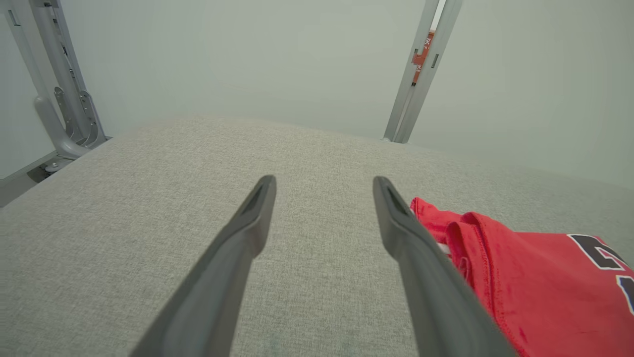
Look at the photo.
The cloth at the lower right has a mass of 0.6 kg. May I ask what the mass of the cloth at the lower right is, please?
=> The cloth's mass is given as 0.6 kg.
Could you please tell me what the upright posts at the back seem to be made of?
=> Metal, probably aluminium.
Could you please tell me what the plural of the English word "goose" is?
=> The plural of "goose" is "geese".
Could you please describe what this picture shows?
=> Two grey gripper fingers reach over a pale, speckled surface with a piece of cloth bearing dark, white-edged markings at the lower right, and metal posts stand against a plain light wall behind.
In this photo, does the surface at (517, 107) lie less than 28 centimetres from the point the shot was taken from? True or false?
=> false
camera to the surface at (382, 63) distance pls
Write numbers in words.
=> sixty-four centimetres
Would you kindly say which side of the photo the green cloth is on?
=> The cloth is red, on the right.
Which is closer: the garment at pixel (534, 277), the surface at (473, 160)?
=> the garment at pixel (534, 277)
